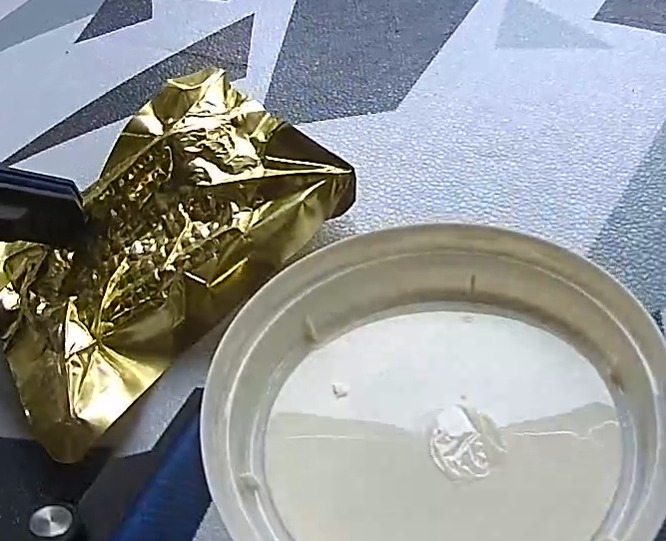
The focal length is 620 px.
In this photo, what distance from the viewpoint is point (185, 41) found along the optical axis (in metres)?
0.310

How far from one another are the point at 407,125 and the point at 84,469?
17.0 centimetres

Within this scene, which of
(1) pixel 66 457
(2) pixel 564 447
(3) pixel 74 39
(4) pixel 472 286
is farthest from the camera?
(3) pixel 74 39

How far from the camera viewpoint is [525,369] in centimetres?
11.7

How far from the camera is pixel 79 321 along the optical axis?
0.182 meters

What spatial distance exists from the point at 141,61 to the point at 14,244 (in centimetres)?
14.0

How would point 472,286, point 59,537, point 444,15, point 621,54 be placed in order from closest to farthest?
point 59,537, point 472,286, point 621,54, point 444,15

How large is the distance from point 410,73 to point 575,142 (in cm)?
8.0

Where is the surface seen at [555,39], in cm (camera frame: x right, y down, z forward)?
(9.9, -10.5, 25.2)

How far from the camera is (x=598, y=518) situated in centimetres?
9.4

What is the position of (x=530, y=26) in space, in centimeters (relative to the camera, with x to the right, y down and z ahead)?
(9.0, -11.5, 26.1)

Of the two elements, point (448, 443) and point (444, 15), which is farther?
point (444, 15)

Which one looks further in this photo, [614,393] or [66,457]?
[66,457]

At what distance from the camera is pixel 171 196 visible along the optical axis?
0.194m

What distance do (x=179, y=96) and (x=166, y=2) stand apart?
0.177m

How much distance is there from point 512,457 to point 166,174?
0.142 metres

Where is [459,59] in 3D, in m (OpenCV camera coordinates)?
(0.054, -0.093, 0.254)

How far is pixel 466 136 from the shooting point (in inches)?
8.79

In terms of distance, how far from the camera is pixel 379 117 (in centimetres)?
23.9

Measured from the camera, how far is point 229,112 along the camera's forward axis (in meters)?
0.205

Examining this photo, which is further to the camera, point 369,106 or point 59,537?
point 369,106

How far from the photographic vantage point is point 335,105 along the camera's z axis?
0.816 ft

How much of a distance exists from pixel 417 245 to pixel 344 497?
0.183ft
